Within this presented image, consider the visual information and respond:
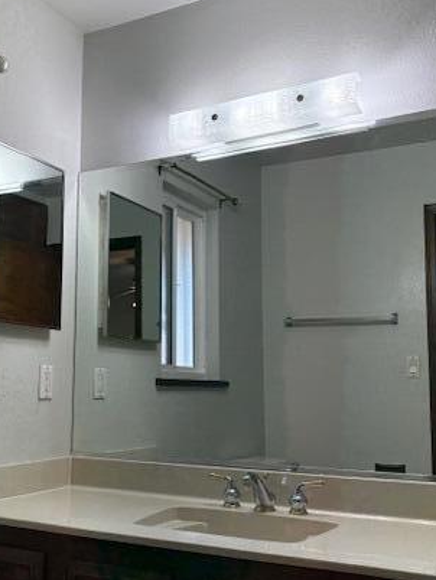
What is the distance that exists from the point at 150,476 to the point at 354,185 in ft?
3.66

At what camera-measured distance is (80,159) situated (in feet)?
8.15

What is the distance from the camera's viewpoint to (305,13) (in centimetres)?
218

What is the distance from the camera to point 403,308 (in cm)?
194

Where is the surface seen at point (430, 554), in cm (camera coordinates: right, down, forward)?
(46, 57, 150)

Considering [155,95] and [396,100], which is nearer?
[396,100]

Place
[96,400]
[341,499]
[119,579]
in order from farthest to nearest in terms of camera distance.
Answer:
1. [96,400]
2. [341,499]
3. [119,579]

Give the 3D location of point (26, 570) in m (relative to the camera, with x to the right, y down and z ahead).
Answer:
(-0.50, 0.73, 1.73)

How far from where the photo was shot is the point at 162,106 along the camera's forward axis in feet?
7.78

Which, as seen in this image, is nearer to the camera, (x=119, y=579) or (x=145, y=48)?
(x=119, y=579)

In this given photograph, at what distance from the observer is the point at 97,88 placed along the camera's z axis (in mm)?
2501

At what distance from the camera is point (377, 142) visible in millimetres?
2024

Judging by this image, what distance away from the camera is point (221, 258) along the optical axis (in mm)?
2224

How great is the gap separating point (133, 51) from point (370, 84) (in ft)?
2.92

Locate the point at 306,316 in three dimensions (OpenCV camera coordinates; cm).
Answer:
(26, 8, 206)

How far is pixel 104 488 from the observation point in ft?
7.44

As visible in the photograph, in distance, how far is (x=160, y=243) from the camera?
2326 millimetres

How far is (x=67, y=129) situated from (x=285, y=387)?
3.95ft

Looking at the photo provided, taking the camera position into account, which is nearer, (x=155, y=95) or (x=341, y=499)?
(x=341, y=499)

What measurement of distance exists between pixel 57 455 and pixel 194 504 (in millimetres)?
534

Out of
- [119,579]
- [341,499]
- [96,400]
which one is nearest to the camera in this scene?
[119,579]

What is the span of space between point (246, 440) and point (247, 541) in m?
0.58

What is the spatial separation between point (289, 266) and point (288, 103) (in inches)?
19.4
